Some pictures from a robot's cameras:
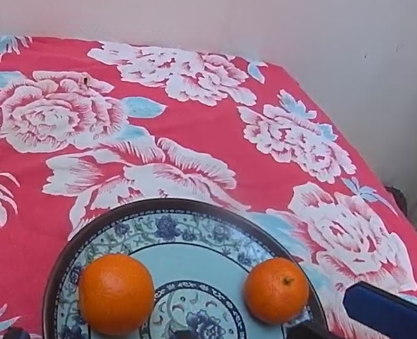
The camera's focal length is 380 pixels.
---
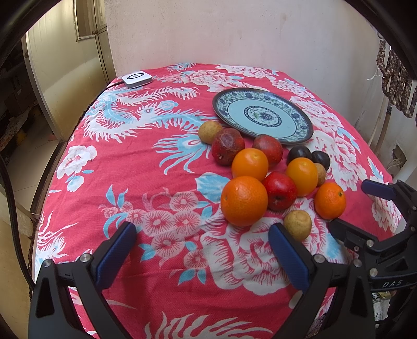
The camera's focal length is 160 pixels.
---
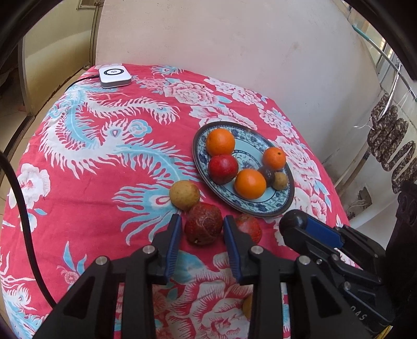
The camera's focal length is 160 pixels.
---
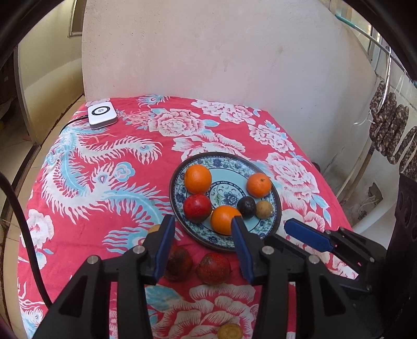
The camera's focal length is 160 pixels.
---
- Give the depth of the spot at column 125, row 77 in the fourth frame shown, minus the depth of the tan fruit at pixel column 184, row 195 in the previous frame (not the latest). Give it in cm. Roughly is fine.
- 18 centimetres.
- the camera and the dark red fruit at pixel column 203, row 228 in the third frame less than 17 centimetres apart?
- Yes.
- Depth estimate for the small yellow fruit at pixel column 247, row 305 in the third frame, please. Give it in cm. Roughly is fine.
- Roughly 10 centimetres.
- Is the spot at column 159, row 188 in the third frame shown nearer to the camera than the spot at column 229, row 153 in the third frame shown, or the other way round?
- The spot at column 159, row 188 in the third frame shown.
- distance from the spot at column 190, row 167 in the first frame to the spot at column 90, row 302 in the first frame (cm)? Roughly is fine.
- Roughly 15 centimetres.
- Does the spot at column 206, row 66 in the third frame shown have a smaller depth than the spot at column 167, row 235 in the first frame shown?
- No.
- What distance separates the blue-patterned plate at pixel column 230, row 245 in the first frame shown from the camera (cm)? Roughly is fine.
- Roughly 22 centimetres.
